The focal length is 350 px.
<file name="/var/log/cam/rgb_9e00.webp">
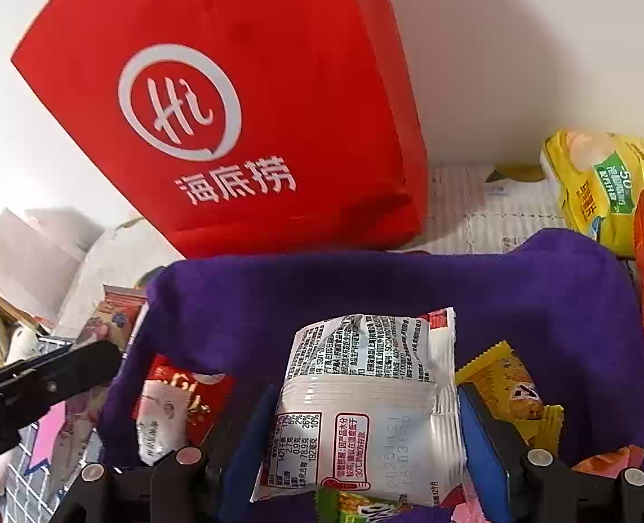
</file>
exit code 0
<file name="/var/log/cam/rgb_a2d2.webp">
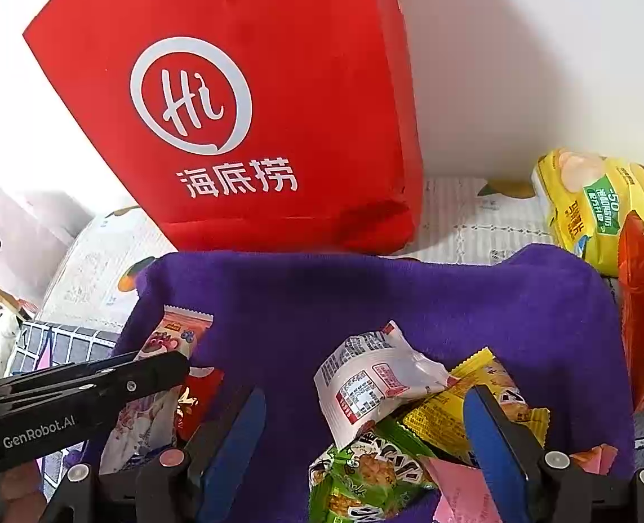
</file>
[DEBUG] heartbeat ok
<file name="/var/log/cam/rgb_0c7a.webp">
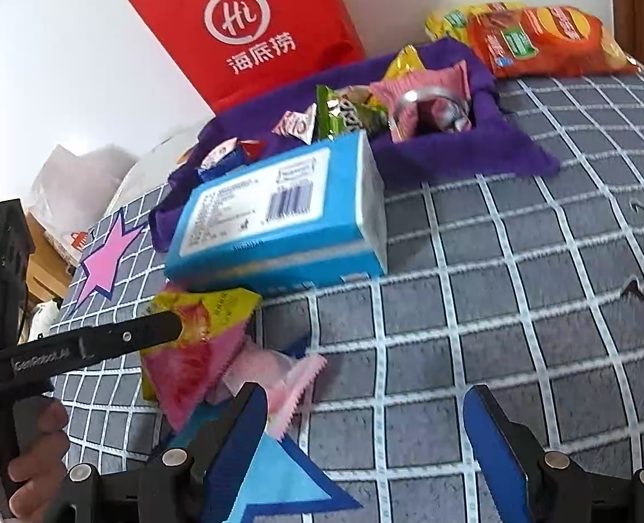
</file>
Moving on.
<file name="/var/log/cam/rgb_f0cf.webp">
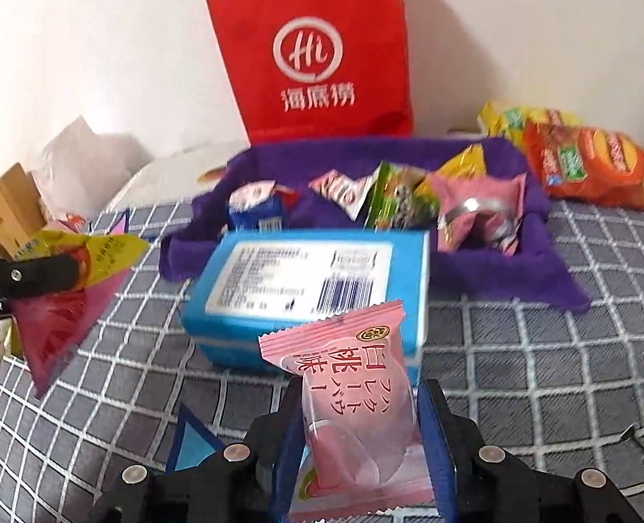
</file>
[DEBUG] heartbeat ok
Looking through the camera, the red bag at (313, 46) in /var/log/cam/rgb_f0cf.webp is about 35.7cm away.
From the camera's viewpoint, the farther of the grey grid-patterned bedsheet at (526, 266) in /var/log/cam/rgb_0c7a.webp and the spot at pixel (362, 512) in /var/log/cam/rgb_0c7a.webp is the grey grid-patterned bedsheet at (526, 266) in /var/log/cam/rgb_0c7a.webp.
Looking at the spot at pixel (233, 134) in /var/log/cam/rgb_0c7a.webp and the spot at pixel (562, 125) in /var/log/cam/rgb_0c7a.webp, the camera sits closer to the spot at pixel (562, 125) in /var/log/cam/rgb_0c7a.webp.
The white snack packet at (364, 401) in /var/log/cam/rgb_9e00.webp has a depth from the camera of 9.5cm.
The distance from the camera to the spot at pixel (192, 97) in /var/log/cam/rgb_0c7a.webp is 56.0cm.
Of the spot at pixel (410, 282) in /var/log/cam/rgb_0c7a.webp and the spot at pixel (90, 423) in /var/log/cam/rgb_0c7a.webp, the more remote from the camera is the spot at pixel (90, 423) in /var/log/cam/rgb_0c7a.webp.
